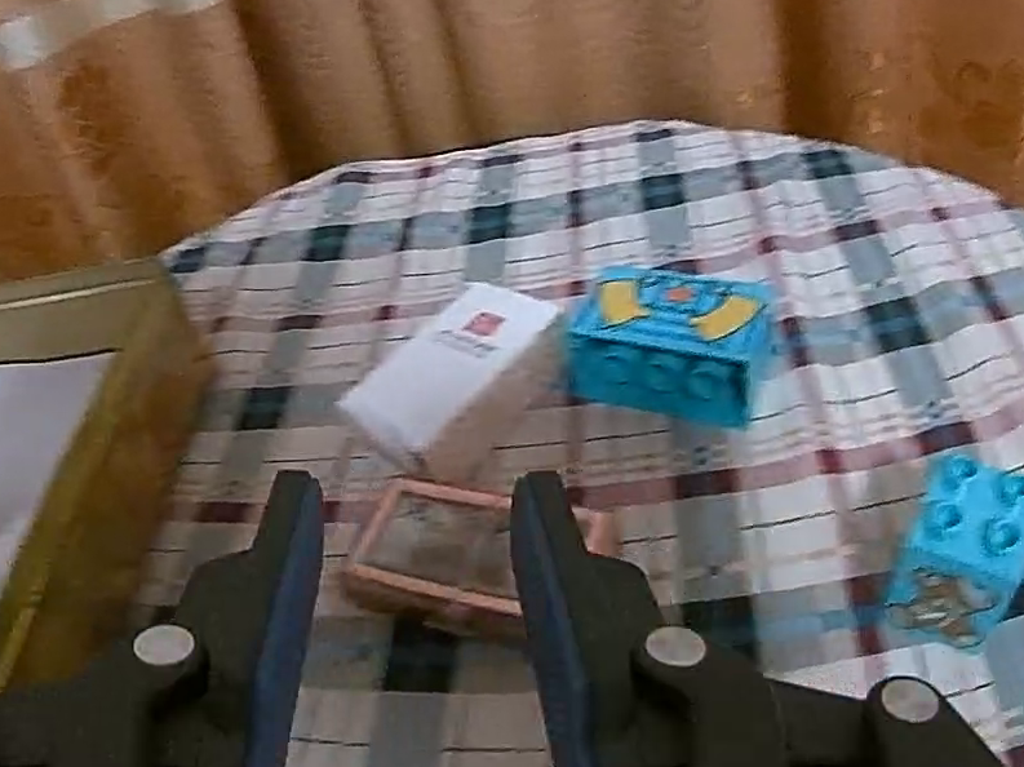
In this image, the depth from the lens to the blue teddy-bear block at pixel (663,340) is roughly 241mm.
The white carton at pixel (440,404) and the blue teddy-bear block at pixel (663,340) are 74mm apart.
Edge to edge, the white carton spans 47mm.
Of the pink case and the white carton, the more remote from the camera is the white carton.
